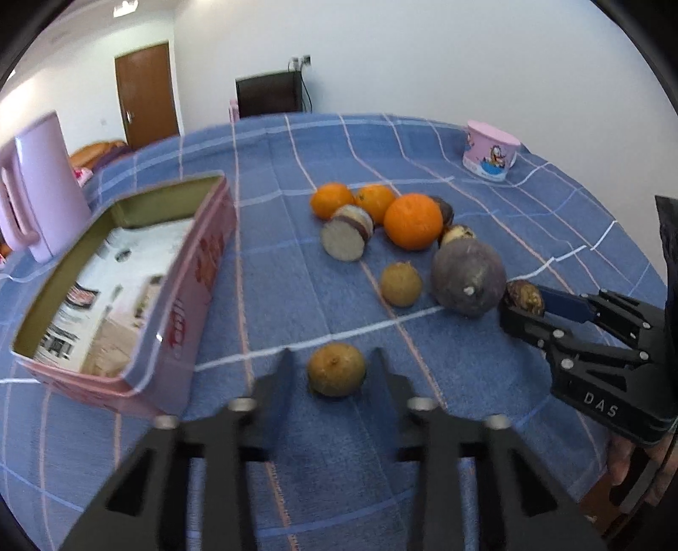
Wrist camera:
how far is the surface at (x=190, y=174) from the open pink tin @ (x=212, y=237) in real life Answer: about 23.5 centimeters
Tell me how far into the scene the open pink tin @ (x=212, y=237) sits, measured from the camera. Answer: about 16.9 centimeters
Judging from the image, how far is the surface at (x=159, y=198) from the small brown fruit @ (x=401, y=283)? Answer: about 24.1 centimeters
